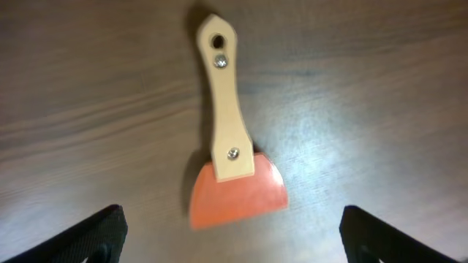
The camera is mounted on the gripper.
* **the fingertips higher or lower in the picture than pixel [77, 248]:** higher
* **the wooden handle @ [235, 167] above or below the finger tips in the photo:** above
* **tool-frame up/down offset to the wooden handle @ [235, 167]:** down: 4 cm
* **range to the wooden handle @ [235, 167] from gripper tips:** 11 cm
